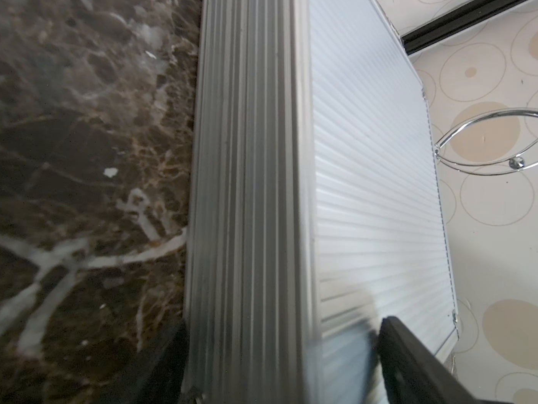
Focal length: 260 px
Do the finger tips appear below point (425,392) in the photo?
no

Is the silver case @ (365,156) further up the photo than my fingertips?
yes

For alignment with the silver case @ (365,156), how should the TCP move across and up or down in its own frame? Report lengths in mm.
38 mm right, 47 mm up

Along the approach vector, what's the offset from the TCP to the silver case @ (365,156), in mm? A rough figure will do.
45 mm

